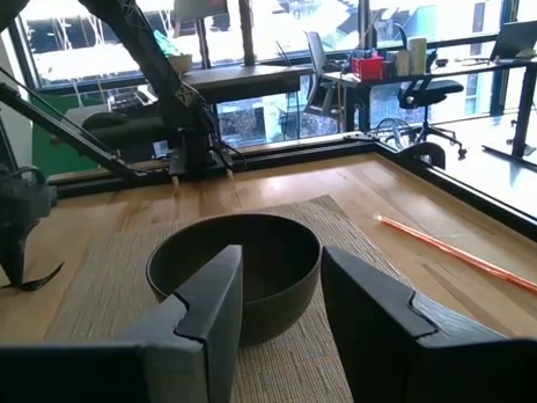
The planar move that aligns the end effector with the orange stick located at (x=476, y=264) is 23.0 centimeters right and 15.2 centimeters down.
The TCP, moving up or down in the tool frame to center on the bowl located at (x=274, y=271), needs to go 14.4 centimeters down.
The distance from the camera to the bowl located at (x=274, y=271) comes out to 37.1 centimeters.
